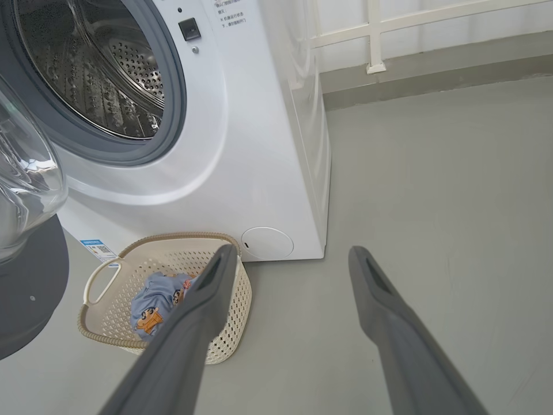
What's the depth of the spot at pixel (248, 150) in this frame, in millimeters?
419 millimeters
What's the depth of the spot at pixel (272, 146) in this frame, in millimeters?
408 millimeters
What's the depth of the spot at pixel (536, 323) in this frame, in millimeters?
392 millimeters
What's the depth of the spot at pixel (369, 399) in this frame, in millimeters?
390 millimeters
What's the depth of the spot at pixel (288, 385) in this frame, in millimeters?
436 millimeters
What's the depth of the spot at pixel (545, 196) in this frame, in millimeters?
548 millimeters
